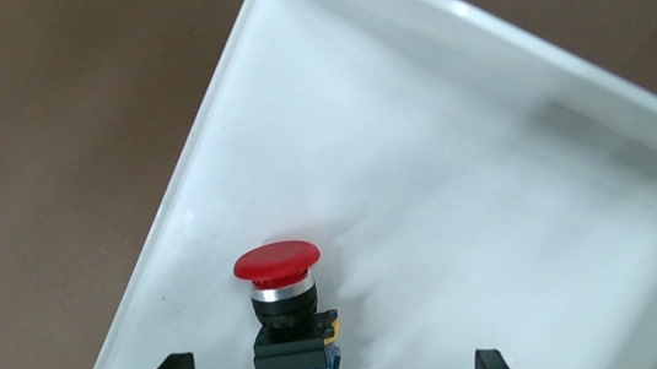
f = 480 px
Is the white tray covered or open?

Open, with no cover

Must the end effector translate rightward to align with the button @ (285, 323)? (Y/N)

N

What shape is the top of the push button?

It is a round, flattened mushroom-like cap.

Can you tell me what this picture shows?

A red push button with a black body sits in a white tray on a brown surface, with the dark tips of a gripper at the bottom edge.

